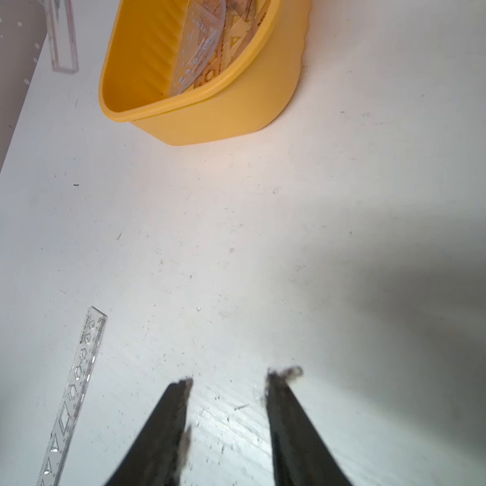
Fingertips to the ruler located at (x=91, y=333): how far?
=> roughly 20.9 centimeters
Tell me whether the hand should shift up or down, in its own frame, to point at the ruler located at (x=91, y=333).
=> down
